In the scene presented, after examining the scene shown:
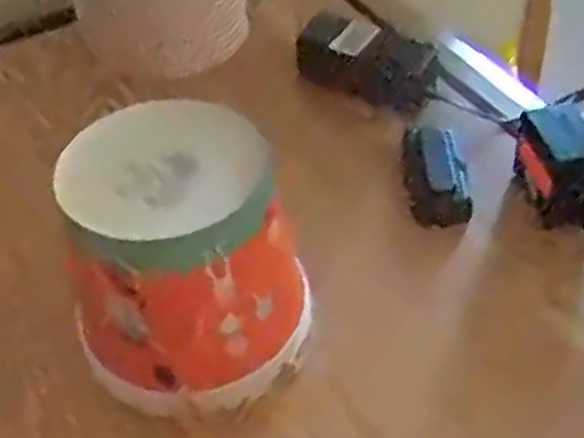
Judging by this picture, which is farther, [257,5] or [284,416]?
[257,5]

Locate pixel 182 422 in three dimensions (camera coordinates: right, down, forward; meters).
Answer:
(-0.074, 0.139, 0.602)

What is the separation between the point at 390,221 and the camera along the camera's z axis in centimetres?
74.1

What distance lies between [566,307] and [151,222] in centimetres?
33.0

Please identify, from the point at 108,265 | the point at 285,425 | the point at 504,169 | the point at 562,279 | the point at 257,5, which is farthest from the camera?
the point at 257,5

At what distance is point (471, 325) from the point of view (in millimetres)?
687

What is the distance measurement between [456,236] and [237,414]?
0.251m

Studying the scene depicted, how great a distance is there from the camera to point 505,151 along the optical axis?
2.467 ft

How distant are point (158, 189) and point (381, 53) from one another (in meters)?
0.335

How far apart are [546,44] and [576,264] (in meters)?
0.999

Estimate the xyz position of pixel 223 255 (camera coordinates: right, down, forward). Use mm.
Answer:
(-40, 22, 529)

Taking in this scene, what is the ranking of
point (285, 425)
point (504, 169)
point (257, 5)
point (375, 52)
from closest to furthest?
point (285, 425) → point (504, 169) → point (375, 52) → point (257, 5)

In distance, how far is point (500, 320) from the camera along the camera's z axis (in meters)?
0.678

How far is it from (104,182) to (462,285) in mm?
305

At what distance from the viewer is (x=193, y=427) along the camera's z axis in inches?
23.65

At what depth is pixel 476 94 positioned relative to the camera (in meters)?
0.849

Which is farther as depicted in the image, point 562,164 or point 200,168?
point 562,164

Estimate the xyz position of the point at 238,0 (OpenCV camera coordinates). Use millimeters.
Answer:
(-53, -222, 919)

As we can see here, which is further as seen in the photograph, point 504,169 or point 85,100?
point 85,100

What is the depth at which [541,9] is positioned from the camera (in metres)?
1.460

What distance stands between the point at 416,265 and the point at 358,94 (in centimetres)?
19.9

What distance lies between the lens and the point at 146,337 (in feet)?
1.835

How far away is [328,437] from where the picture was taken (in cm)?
59.7
